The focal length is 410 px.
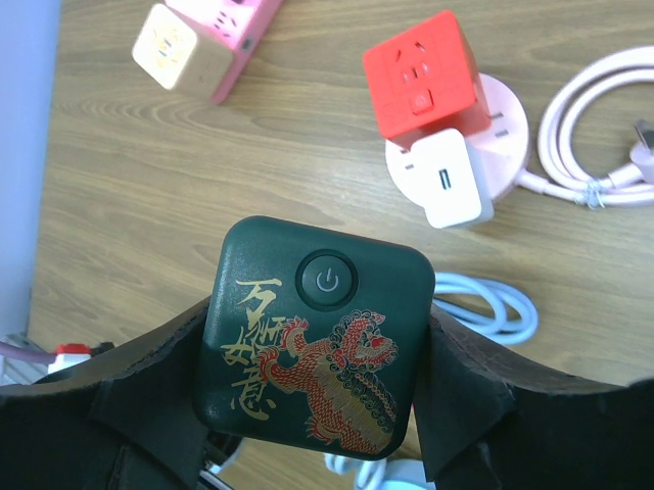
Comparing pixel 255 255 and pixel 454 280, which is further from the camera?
pixel 454 280

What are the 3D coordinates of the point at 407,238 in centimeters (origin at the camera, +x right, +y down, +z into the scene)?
(6.5, -0.8, 33.7)

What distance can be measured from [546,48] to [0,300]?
839 millimetres

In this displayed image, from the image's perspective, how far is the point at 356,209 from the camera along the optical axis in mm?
359

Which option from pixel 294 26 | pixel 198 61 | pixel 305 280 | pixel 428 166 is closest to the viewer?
pixel 305 280

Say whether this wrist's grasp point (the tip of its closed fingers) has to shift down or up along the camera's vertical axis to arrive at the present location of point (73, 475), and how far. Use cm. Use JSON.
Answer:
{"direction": "down", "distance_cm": 1.6}

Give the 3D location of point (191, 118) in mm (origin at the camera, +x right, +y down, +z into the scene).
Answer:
(-157, -148, 459)

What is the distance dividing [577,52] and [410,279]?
0.869 feet

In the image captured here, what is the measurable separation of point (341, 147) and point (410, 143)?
0.358 ft

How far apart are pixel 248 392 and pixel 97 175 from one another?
1.832ft

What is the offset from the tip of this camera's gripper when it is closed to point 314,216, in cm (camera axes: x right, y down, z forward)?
(-0.9, -4.9, 23.2)

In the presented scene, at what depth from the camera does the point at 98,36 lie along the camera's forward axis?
1.786 ft

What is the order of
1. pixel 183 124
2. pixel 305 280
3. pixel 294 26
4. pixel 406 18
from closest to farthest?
pixel 305 280 < pixel 406 18 < pixel 294 26 < pixel 183 124

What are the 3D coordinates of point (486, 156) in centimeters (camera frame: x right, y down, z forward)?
(10.9, -6.3, 27.7)

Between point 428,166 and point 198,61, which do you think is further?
point 198,61

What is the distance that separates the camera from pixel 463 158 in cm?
23.0

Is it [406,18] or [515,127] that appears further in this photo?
[406,18]

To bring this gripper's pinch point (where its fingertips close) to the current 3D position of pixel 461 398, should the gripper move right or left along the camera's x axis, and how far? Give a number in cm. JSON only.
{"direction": "right", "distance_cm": 3.2}

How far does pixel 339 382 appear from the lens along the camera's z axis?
10.2cm

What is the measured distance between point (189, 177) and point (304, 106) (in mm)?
166

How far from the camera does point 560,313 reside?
0.924 feet

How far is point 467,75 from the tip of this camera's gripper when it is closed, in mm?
162

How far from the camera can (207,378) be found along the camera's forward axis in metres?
0.101

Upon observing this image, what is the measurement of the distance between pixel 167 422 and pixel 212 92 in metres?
0.373

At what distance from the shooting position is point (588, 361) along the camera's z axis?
0.274 metres

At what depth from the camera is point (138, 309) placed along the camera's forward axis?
515mm

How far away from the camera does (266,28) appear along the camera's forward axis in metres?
0.398
